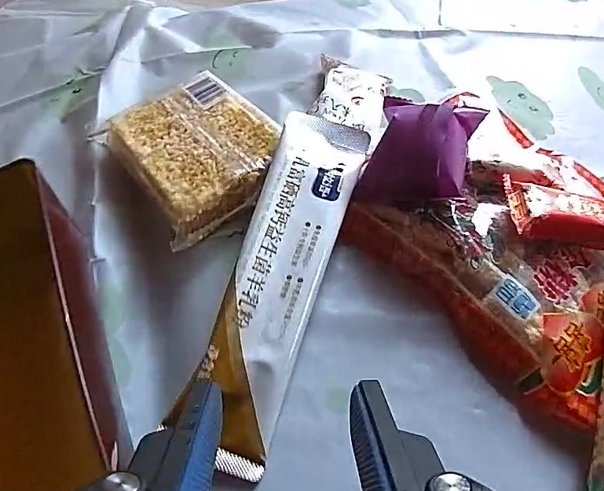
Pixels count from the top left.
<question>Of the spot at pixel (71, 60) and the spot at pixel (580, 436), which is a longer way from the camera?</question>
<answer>The spot at pixel (71, 60), by depth.</answer>
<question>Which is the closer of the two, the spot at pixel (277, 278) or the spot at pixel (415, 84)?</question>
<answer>The spot at pixel (277, 278) sits closer.</answer>
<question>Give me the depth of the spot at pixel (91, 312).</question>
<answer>It's 0.191 meters away.</answer>
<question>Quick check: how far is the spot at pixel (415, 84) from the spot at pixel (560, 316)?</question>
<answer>I get 0.191 meters.</answer>
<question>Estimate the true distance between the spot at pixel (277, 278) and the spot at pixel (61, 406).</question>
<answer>Just about 0.111 meters.</answer>
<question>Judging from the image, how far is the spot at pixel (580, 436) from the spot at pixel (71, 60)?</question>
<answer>They're about 0.417 meters apart.</answer>
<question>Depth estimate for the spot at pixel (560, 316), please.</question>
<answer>About 0.186 meters.</answer>
